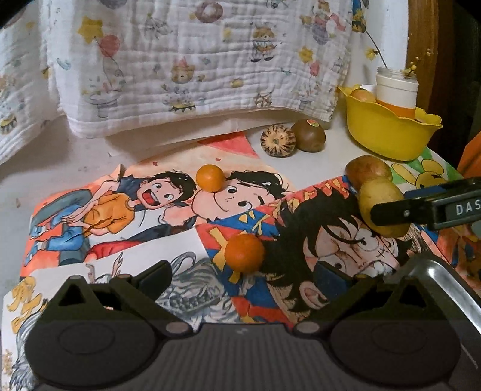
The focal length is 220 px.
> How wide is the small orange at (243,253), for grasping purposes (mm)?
33mm
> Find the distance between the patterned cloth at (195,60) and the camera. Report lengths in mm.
228mm
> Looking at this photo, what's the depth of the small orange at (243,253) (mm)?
173mm
